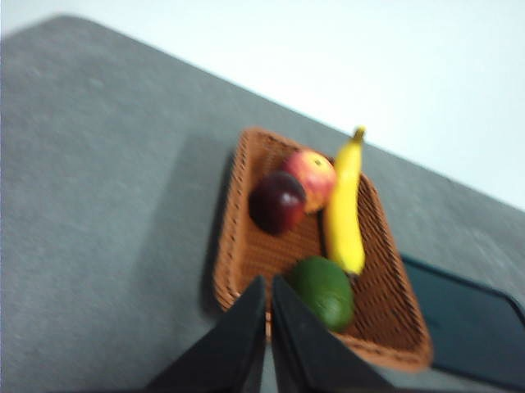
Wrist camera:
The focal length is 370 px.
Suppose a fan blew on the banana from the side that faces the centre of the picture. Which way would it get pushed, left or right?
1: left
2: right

2: right

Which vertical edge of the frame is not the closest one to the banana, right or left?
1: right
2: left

2: left

